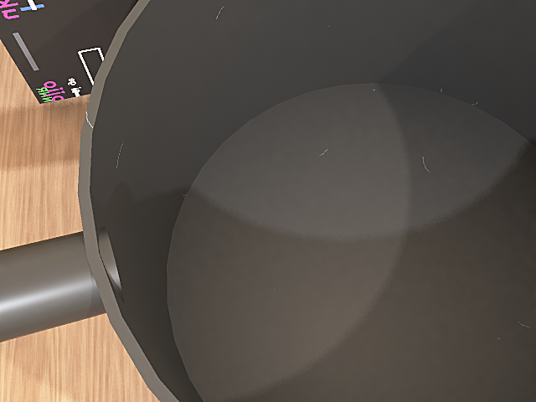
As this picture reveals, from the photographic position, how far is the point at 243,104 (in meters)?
0.28

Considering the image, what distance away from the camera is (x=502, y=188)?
0.28 metres

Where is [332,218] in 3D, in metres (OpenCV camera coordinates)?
(0.029, 0.008, 0.273)

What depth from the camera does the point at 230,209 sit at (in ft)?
0.90

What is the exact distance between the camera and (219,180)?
28.0cm

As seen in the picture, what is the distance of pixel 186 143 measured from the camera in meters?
0.25

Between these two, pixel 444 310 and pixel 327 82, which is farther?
pixel 327 82

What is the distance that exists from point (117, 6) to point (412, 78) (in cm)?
13.9

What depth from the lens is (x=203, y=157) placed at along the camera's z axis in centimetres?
27.8

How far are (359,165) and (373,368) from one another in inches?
3.58

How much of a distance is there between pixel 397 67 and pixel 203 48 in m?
0.11

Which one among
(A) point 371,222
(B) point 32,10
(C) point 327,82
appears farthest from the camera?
(C) point 327,82

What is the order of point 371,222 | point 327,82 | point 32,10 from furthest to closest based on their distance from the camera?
1. point 327,82
2. point 371,222
3. point 32,10

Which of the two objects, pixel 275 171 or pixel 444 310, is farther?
pixel 275 171

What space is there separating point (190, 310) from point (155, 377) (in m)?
0.12

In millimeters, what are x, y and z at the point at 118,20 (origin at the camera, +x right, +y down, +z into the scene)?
(-63, -77, 263)

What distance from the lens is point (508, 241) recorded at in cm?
26.8

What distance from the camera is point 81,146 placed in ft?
0.53

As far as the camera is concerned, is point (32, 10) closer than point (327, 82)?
Yes

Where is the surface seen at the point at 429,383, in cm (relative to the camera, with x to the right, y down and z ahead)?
(6.4, 7.2, 24.4)

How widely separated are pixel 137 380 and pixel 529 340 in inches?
6.28

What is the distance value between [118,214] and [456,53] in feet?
0.56

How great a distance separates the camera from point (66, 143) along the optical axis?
29.4 cm
